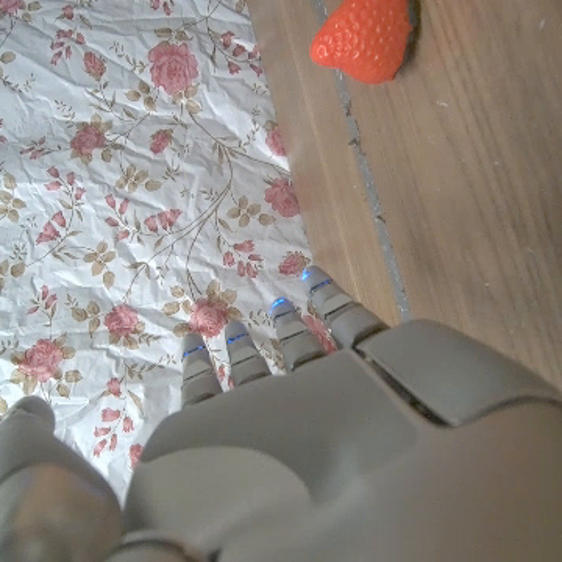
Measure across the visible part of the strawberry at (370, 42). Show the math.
True span ≈ 4.7 cm
Edge pixels: (313, 42), (408, 42)
Span in the image = 408 - 313 = 95 px
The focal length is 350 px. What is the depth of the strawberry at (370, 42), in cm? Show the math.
Distance = focal length * true span / span in the image = 350 * 4.7 / 95 = 17.3 cm
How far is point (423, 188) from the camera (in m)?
0.201
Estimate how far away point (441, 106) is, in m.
0.171
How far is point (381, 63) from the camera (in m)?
0.177
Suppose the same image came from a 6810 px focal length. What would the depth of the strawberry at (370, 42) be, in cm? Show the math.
Distance = focal length * true span / span in the image = 6810 * 4.7 / 95 = 336.9 cm
